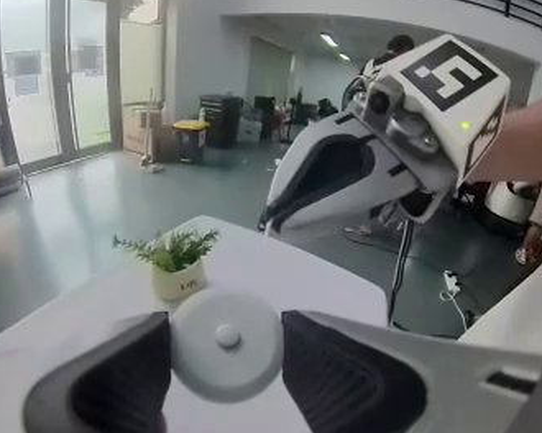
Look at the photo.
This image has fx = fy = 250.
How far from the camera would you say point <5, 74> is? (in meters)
1.496 meters
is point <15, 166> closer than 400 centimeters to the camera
yes
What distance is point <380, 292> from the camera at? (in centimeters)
67.4 centimeters
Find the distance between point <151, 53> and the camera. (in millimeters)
3259 millimeters
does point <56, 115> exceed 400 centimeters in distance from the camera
no
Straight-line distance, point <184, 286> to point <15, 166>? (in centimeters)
310.3 centimeters
